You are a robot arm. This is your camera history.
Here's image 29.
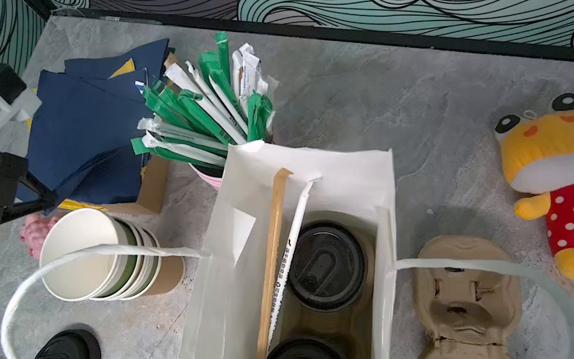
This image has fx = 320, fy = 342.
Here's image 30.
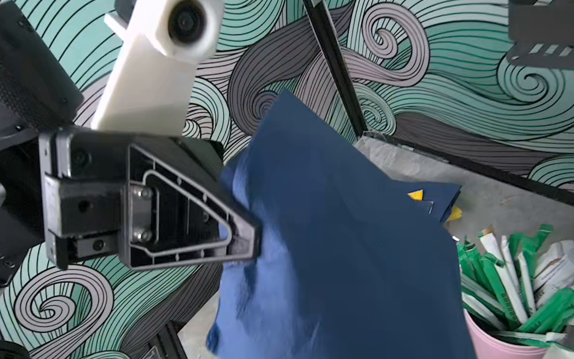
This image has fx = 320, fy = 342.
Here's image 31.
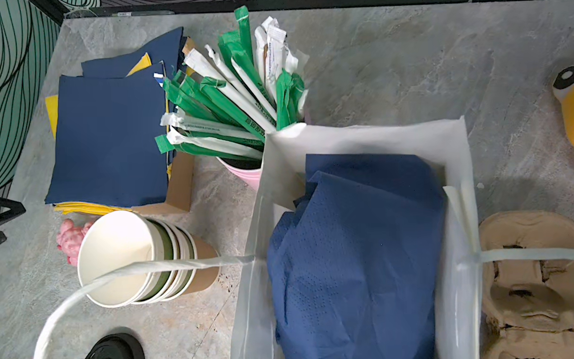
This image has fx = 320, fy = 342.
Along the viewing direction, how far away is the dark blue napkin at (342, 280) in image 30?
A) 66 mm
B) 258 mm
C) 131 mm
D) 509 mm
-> C
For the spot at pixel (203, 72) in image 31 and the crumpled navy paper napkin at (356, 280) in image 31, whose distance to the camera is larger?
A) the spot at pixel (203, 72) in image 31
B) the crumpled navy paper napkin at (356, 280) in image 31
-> A
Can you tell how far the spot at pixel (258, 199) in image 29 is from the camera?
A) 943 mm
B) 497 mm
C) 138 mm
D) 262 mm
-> D
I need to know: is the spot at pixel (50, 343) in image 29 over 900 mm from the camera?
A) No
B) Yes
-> A
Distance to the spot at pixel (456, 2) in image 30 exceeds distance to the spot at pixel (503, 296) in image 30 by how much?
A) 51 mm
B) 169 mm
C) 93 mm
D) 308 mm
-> B
